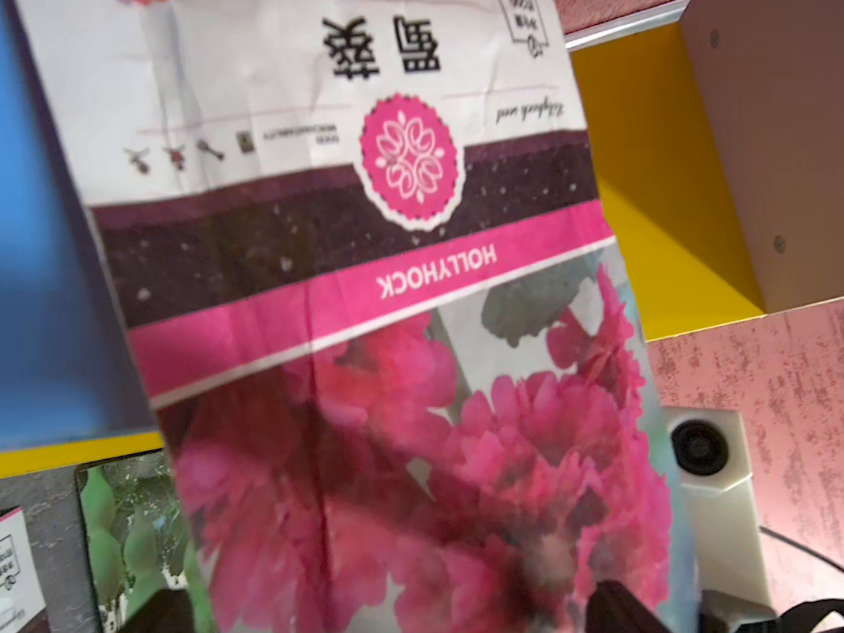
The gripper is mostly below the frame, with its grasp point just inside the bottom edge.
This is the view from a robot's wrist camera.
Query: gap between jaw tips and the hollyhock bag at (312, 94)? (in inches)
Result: The fingertips are 3.6 in from the hollyhock bag at (312, 94).
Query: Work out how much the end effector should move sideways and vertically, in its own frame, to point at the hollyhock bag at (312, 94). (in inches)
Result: The alignment correction needed for the hollyhock bag at (312, 94) in gripper coordinates is 0.5 in left and 3.3 in up.
